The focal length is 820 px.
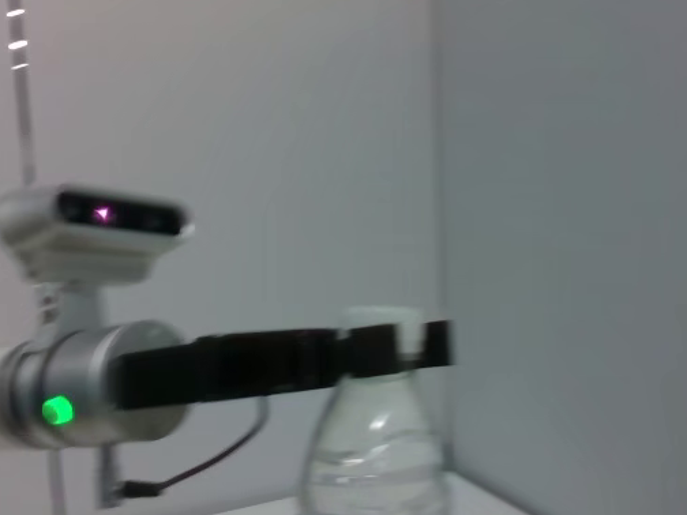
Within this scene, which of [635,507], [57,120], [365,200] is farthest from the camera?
[365,200]

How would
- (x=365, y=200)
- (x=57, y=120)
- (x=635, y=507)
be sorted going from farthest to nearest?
(x=365, y=200)
(x=57, y=120)
(x=635, y=507)

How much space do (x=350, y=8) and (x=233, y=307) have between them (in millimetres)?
318

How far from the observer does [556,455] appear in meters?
0.71

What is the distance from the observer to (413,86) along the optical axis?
86.2cm

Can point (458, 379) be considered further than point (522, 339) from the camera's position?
Yes

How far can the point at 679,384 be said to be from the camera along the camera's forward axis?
0.57m

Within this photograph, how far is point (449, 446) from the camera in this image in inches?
35.53

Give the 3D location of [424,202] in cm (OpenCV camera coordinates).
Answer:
(8.6, -5.9, 87.7)

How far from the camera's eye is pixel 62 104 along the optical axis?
0.74 m

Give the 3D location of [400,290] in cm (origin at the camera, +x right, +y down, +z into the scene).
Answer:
(6.0, 3.6, 87.7)

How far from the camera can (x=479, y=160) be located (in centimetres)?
80.0

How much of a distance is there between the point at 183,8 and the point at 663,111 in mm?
442

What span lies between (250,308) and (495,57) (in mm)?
336

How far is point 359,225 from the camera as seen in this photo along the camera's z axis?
855 millimetres

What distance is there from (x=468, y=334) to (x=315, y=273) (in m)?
0.17

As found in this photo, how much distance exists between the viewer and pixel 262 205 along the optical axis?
2.684 ft

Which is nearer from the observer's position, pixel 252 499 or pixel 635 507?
pixel 635 507

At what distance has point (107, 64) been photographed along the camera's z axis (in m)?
0.76

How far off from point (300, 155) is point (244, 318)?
17.1 centimetres

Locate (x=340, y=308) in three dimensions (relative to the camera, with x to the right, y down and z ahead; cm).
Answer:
(-0.4, 5.3, 85.5)

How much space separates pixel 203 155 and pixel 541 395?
1.262ft
